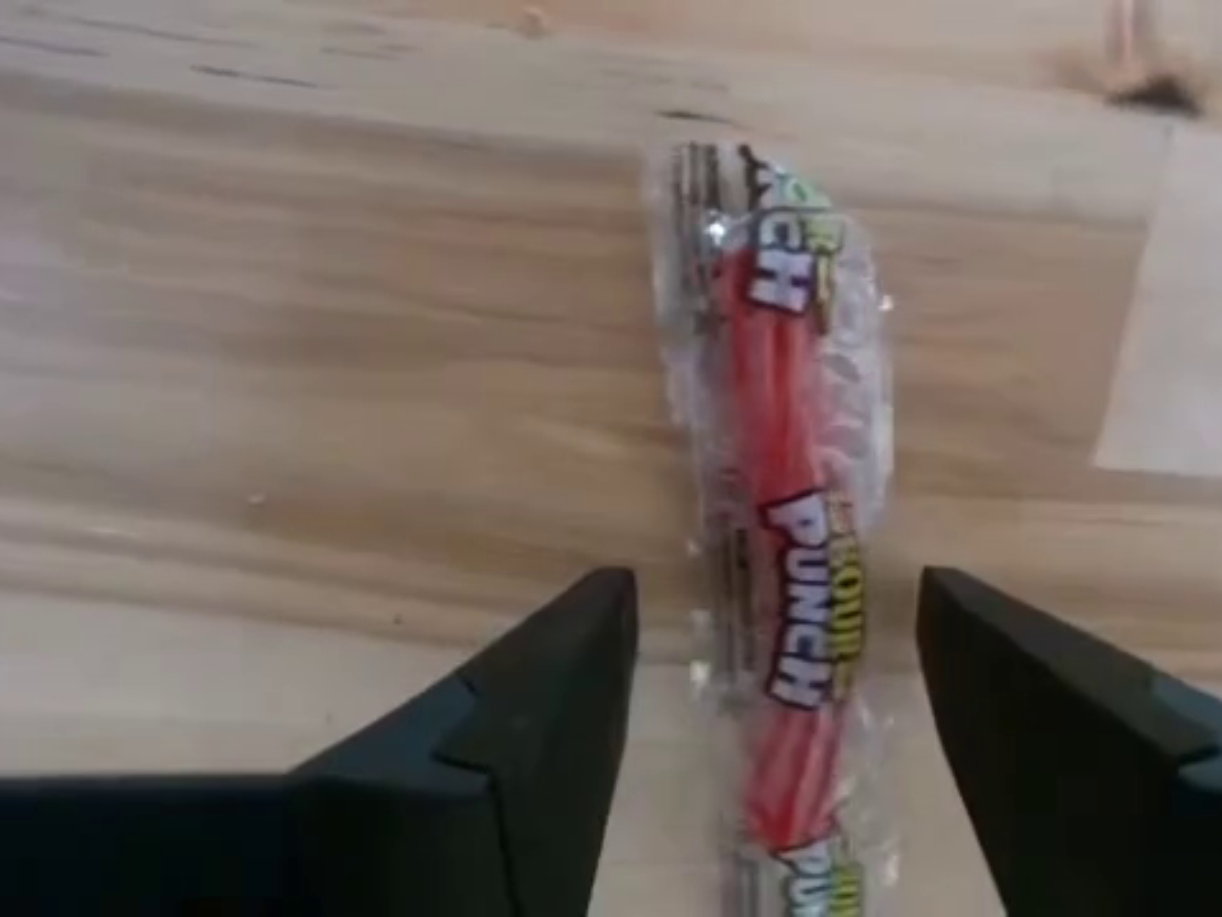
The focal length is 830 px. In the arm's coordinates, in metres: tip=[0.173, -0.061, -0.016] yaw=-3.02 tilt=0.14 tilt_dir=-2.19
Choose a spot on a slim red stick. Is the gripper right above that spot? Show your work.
Slim red stick: at (780, 383)
Where the gripper would land: (786, 601)
Error right in the image ~ -0.003 m
Error up in the image ~ 0.031 m
Image right, in the arm's axes = (cos(yaw), sin(yaw)) = (cos(-3.02), sin(-3.02)) = (-0.993, -0.121)
Image up, in the arm's axes = (-sin(yaw), cos(yaw)) = (0.121, -0.993)
Move = error right * image right + error up * image up = -0.003 * (-0.993, -0.121) + 0.031 * (0.121, -0.993) = (0.007, -0.030) m
Goal = tip + move = (0.173, -0.061) + (0.007, -0.030) = (0.180, -0.091) m
Distance to move = sqrt(0.007**2 + (-0.030)**2) = 0.031 m
Lined up (within 0.02 m)? 0.031 >= 0.02, so no
